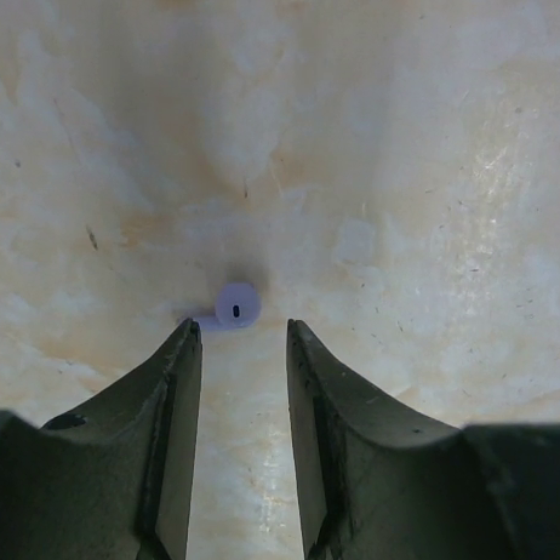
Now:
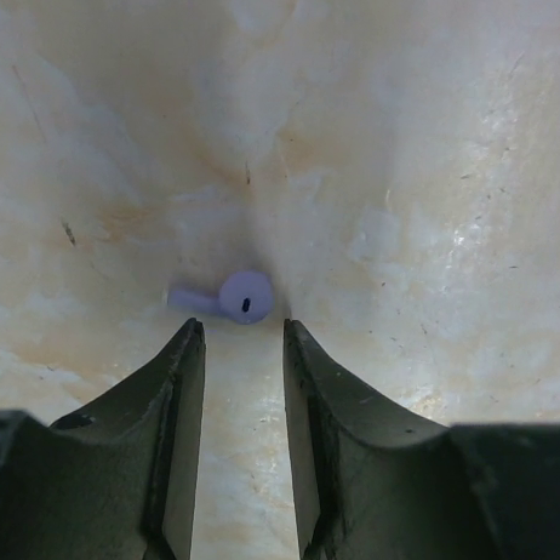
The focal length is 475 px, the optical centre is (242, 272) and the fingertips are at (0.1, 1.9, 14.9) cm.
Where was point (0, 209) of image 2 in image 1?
[35, 217]
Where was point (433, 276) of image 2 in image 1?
[405, 278]
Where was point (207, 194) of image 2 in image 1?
[211, 205]
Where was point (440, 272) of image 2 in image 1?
[411, 274]
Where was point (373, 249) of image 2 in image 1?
[353, 253]
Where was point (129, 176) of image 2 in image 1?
[145, 189]
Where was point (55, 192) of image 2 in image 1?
[82, 203]
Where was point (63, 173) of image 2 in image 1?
[90, 187]
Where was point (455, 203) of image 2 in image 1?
[420, 213]
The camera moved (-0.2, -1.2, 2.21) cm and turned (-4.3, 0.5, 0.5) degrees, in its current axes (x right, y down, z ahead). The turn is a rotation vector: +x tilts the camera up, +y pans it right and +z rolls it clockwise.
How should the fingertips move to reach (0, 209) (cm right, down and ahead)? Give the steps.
Match in image 1: (35, 217)
Lens distortion: small
With the camera's turn undone = (35, 217) rotated by (4.3, -0.5, -0.5) degrees = (27, 182)
Parallax in x = 27 - 0 = 27 px
Pixels from centre = 27 - 242 = -215 px
Depth = (focal length · move right - pixels from centre · move ahead) / parallax = (475 · (-0.2) - (-215) · 2.21) / 27 = (-95 - (-475.15)) / 27 = 380.15 / 27 = 14.1 cm
Right of the camera = (x - centre x) · depth / focal length = (0 - 242) · 14.1 / 475 = -7.2 cm
Down from the camera = (y - centre y) · depth / focal length = (209 - 272) · 14.1 / 475 = -1.9 cm
Offset = (right, down, depth) - fingertips = (-7.2, -1.9, 14.1) - (0.1, 1.9, 14.9) = (-7.3, -3.8, -0.8) cm
Would the fingertips close on that exact spot? no
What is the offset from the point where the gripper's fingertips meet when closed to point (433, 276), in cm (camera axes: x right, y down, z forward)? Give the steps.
Match in image 1: (405, 278)
Lens distortion: small
With the camera's turn undone = (405, 278) rotated by (4.3, -0.5, -0.5) degrees = (401, 241)
Parallax in y = 241 - 276 = -35 px
Pixels from centre = 241 - 272 = -31 px
Depth = (focal length · move down - pixels from centre · move ahead) / parallax = (475 · (-1.2) - (-31) · 2.21) / (-35) = (-570 - (-68.51)) / (-35) = -501.49 / (-35) = 14.3 cm
Right of the camera = (x - centre x) · depth / focal length = (433 - 242) · 14.3 / 475 = 5.8 cm
Down from the camera = (y - centre y) · depth / focal length = (276 - 272) · 14.3 / 475 = 0.1 cm
Offset = (right, down, depth) - fingertips = (5.8, 0.1, 14.3) - (0.1, 1.9, 14.9) = (5.7, -1.8, -0.6) cm
Would the fingertips close on that exact spot? no
